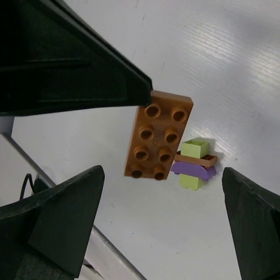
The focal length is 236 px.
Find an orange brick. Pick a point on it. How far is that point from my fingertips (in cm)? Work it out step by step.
Where the fingertips would meet: at (161, 171), depth ≈ 14.9 cm
Orange brick: at (158, 136), depth ≈ 13.8 cm
Forward = object depth - fingertip depth = 13.8 - 14.9 = -1.1 cm
Right of the fingertips ≈ -0.1 cm
Down from the fingertips ≈ -2.2 cm
Distance = sqrt(forward^2 + right^2 + down^2) = sqrt((-1.1)^2 + (-0.1)^2 + (-2.2)^2) = 2.5 cm
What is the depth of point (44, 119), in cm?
56.2
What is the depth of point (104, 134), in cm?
46.5
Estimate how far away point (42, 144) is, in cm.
58.2
